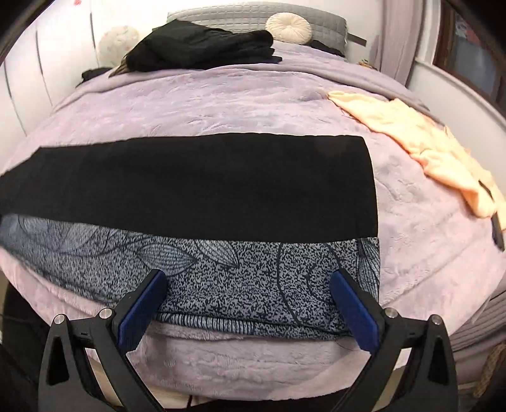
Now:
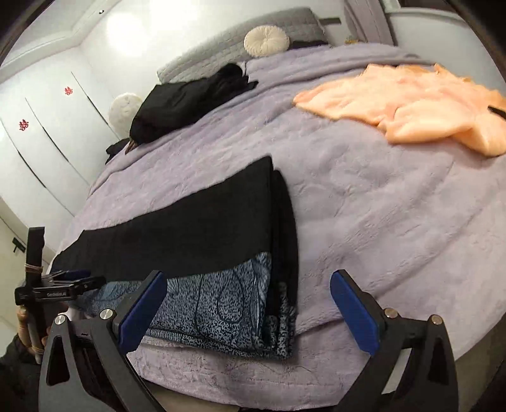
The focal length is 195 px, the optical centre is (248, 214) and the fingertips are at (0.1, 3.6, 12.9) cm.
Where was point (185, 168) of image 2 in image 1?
[198, 106]
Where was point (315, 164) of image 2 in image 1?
[378, 163]
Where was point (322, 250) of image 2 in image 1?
[386, 239]
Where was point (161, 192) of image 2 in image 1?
[169, 121]
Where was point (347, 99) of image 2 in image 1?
[387, 120]
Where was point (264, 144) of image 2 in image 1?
[307, 119]
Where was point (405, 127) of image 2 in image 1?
[439, 169]
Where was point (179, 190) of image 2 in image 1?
[201, 125]
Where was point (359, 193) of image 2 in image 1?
[404, 201]
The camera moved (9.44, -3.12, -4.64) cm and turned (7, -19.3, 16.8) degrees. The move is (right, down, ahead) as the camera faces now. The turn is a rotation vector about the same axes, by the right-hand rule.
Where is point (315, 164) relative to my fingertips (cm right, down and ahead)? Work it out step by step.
In image 1: (378, 163)
Lens distortion: too large to triangulate
Depth ≈ 16.6 cm
Right of the camera ≈ 6.2 cm
Down from the camera ≈ -4.5 cm
Offset = (right, down, depth) - fingertips = (6.2, -4.5, 16.6) - (0.1, 3.6, 12.9) = (6.1, -8.1, 3.7) cm
Between the fingers? no
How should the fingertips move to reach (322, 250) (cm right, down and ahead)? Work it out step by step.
In image 1: (386, 239)
Lens distortion: too large to triangulate
Depth ≈ 12.5 cm
Right of the camera ≈ 5.1 cm
Down from the camera ≈ 2.4 cm
Offset = (right, down, depth) - fingertips = (5.1, 2.4, 12.5) - (0.1, 3.6, 12.9) = (5.0, -1.2, -0.4) cm
Between the fingers? maybe
